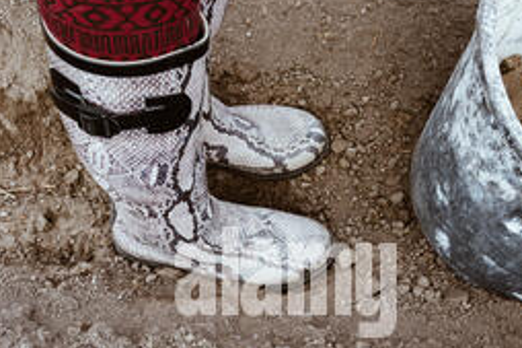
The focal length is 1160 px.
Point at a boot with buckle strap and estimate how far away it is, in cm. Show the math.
Location: (171, 171)
Edge pixels: (48, 33), (280, 285)
Size in the image = sqrt((280 - 48)^2 + (285 - 33)^2) = 343 px
Actual size ≈ 40.0 cm
Distance from the camera = focal length * actual size / size in the image = 1160 * 40.0 / 343 = 135.3 cm
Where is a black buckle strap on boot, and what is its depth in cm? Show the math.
Location: (118, 122)
Edge pixels: (54, 101), (185, 120)
Size in the image = sqrt((185 - 54)^2 + (120 - 101)^2) = 132 px
Actual size ≈ 14.3 cm
Distance from the camera = focal length * actual size / size in the image = 1160 * 14.3 / 132 = 125.7 cm
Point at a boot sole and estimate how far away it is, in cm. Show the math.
Location: (194, 268)
Edge pixels: (116, 252), (327, 270)
Size in the image = sqrt((327 - 116)^2 + (270 - 252)^2) = 212 px
Actual size ≈ 29.8 cm
Distance from the camera = focal length * actual size / size in the image = 1160 * 29.8 / 212 = 163.1 cm
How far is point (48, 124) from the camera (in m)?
1.71
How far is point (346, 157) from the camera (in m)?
1.71
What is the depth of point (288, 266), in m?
1.59
